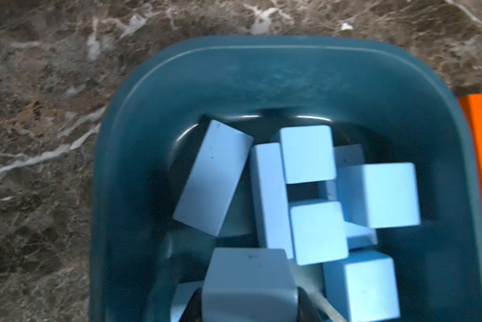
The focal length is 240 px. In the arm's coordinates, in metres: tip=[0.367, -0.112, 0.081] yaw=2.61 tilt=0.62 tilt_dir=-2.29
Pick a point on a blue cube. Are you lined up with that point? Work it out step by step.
Blue cube: pixel (248, 291)
Spot straight below the gripper: (244, 298)
Offset right in the image ≈ -0.001 m
Offset up in the image ≈ 0.008 m
Image right, in the arm's axes = (cos(yaw), sin(yaw)) = (cos(2.61), sin(2.61)) = (-0.862, 0.507)
Image up, in the arm's axes = (-sin(yaw), cos(yaw)) = (-0.507, -0.862)
Move = offset right × image right + offset up × image up = -0.001 × (-0.862, 0.507) + 0.008 × (-0.507, -0.862) = (-0.003, -0.007) m
Goal = tip + move = (0.367, -0.112) + (-0.003, -0.007) = (0.364, -0.119) m
Distance to move = √((-0.003)² + (-0.007)²) = 0.008 m
Lined up (within 0.02 m)? 0.008 < 0.02, so yes
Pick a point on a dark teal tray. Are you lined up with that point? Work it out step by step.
Dark teal tray: pixel (263, 84)
Spot straight below the gripper: (244, 298)
Offset right in the image ≈ 0.014 m
Offset up in the image ≈ 0.094 m
Image right, in the arm's axes = (cos(yaw), sin(yaw)) = (cos(2.61), sin(2.61)) = (-0.862, 0.507)
Image up, in the arm's axes = (-sin(yaw), cos(yaw)) = (-0.507, -0.862)
Move = offset right × image right + offset up × image up = 0.014 × (-0.862, 0.507) + 0.094 × (-0.507, -0.862) = (-0.060, -0.074) m
Goal = tip + move = (0.367, -0.112) + (-0.060, -0.074) = (0.307, -0.186) m
Distance to move = √((-0.060)² + (-0.074)²) = 0.095 m
Lined up (within 0.02 m)? 0.095 ≥ 0.02, so no
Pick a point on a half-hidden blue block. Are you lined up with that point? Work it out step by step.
Half-hidden blue block: pixel (224, 151)
Spot straight below the gripper: (244, 298)
Offset right in the image ≈ -0.005 m
Offset up in the image ≈ 0.062 m
Image right, in the arm's axes = (cos(yaw), sin(yaw)) = (cos(2.61), sin(2.61)) = (-0.862, 0.507)
Image up, in the arm's axes = (-sin(yaw), cos(yaw)) = (-0.507, -0.862)
Move = offset right × image right + offset up × image up = -0.005 × (-0.862, 0.507) + 0.062 × (-0.507, -0.862) = (-0.027, -0.056) m
Goal = tip + move = (0.367, -0.112) + (-0.027, -0.056) = (0.340, -0.168) m
Distance to move = √((-0.027)² + (-0.056)²) = 0.062 m
Lined up (within 0.02 m)? 0.062 ≥ 0.02, so no
